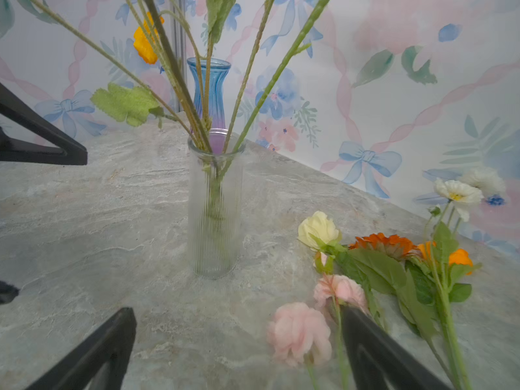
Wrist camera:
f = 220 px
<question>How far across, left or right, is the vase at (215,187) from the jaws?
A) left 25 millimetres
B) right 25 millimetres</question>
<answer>A)</answer>
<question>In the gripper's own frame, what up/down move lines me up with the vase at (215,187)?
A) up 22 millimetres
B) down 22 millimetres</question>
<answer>B)</answer>
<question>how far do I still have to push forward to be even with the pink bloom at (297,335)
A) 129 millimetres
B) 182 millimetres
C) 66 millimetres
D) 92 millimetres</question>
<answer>D)</answer>
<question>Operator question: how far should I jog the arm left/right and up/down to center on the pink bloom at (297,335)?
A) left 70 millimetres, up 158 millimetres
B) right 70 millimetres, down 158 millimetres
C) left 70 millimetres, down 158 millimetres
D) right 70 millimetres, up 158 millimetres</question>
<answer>B)</answer>
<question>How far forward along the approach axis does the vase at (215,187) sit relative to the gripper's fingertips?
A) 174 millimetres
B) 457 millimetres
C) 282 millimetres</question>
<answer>A)</answer>
